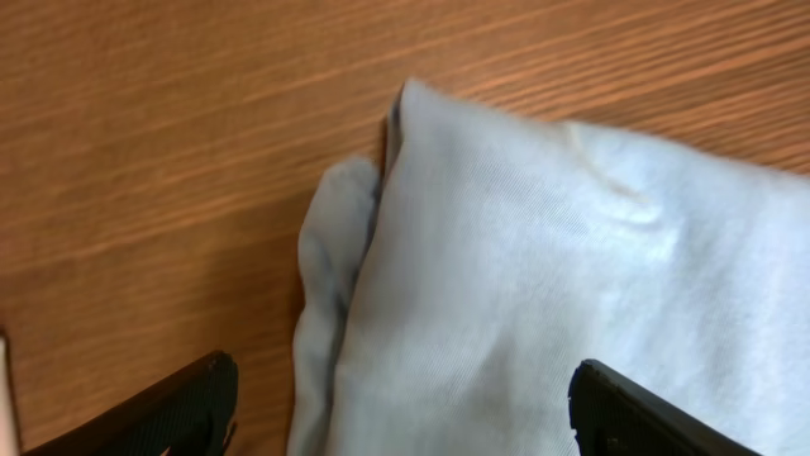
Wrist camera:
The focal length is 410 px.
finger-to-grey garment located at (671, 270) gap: 11.9 cm.
